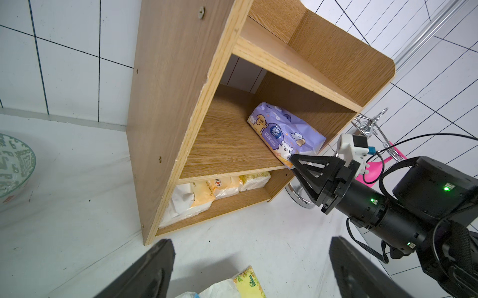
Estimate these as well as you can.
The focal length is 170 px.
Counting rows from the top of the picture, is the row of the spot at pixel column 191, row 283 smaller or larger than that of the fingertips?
larger

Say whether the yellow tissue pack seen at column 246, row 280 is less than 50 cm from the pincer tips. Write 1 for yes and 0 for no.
1

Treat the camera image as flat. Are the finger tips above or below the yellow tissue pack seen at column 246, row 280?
above

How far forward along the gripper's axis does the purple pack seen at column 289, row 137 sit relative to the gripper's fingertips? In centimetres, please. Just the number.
22.5

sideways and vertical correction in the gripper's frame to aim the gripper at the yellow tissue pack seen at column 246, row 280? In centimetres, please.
left by 0.1, down by 21.3

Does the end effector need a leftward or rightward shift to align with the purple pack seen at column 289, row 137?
right

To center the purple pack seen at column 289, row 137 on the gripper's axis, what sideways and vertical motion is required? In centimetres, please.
right by 7.9, down by 3.3

